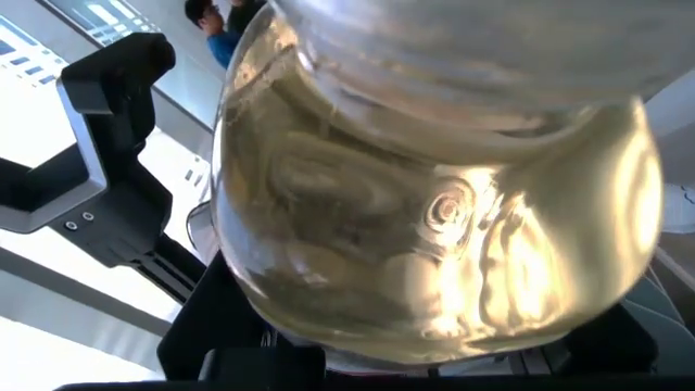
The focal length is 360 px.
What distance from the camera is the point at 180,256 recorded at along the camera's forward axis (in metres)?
0.365

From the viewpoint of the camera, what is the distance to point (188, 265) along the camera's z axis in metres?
0.369

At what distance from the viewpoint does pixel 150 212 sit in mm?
332

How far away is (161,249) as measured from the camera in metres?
0.353

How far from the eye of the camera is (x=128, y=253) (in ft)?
1.141

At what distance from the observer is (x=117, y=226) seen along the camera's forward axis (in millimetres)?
327

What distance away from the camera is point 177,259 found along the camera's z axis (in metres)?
0.363
